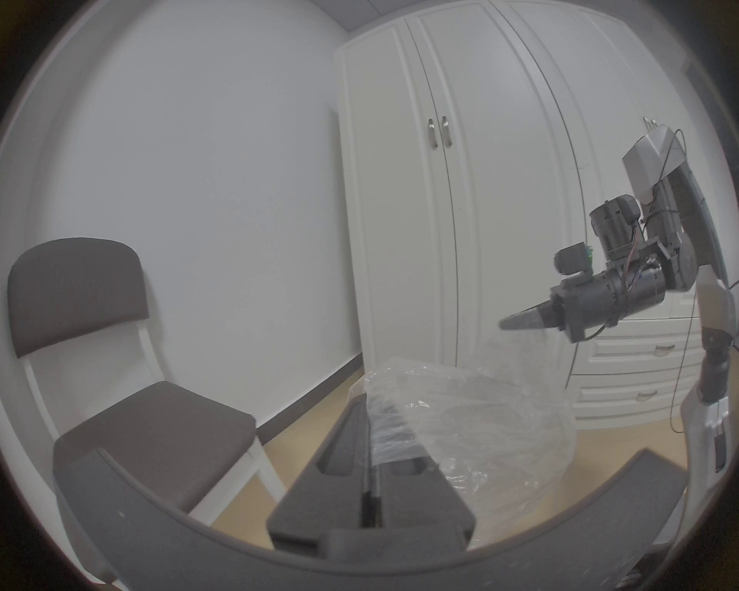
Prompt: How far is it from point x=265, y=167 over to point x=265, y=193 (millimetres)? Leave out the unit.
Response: 113

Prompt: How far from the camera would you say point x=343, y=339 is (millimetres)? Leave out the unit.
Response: 1083

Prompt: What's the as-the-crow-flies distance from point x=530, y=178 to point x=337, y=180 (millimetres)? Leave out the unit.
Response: 918

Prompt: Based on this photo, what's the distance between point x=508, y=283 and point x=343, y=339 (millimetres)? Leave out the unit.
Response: 837

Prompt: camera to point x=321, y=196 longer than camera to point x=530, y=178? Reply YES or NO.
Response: YES

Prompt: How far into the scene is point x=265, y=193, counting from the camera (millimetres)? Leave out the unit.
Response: 651

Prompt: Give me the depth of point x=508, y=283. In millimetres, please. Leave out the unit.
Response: 516

